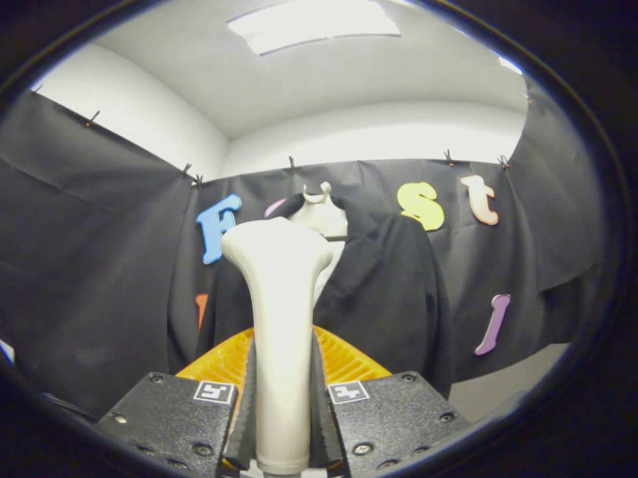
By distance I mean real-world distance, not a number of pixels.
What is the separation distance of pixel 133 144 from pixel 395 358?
1.349m

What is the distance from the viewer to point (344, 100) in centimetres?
162.1

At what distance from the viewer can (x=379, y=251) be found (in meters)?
0.320

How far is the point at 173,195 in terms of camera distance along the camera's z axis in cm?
92.1

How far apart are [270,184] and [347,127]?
1049 mm

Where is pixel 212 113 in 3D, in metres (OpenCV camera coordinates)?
(-1.027, -1.510, 1.619)

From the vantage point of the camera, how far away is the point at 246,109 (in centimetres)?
166.0

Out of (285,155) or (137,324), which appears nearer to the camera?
(137,324)

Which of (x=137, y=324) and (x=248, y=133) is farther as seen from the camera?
(x=248, y=133)

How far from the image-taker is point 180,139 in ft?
4.503

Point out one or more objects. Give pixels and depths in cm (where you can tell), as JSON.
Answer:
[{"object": "small square marker", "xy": [214, 392], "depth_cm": 5.1}, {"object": "lit panel", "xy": [312, 23]}, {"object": "pale dress form", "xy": [325, 216], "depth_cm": 40.6}]

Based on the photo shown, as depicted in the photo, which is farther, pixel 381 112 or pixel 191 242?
pixel 381 112

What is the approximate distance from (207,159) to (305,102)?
115.1 centimetres

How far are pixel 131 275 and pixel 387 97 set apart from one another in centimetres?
244.1

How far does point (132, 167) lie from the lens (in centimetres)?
67.3

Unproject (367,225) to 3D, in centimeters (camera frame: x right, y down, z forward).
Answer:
(8.4, -2.7, 36.1)

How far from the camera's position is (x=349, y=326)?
269 mm

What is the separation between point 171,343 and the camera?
660 mm
